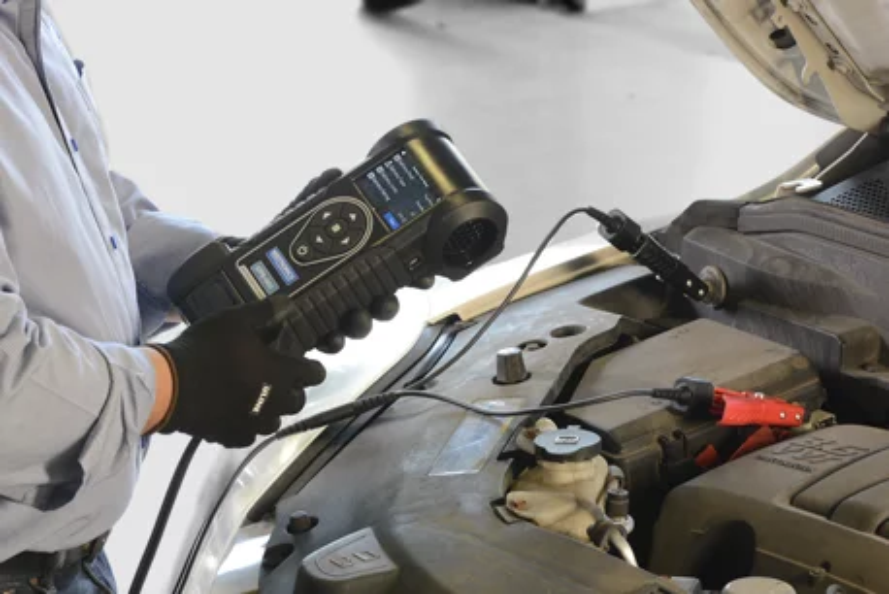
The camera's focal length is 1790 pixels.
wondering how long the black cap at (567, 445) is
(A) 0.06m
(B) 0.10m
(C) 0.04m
(A)
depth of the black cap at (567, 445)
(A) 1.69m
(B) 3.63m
(A)
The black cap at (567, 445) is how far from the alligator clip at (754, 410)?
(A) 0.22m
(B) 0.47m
(A)
